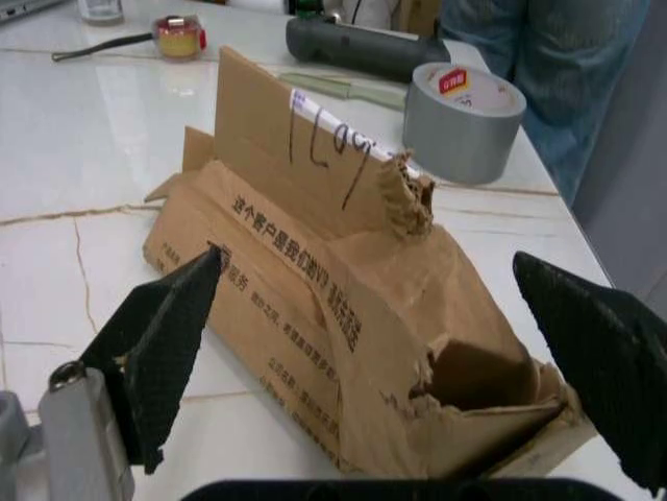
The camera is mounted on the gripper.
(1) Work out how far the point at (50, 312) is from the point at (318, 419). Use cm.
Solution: 15.8
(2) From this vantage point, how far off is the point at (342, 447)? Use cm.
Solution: 13.0
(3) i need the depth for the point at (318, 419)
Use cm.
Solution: 14.8
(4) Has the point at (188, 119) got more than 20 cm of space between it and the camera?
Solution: Yes
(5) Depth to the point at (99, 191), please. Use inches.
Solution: 10.0
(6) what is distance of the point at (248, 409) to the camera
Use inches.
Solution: 6.4
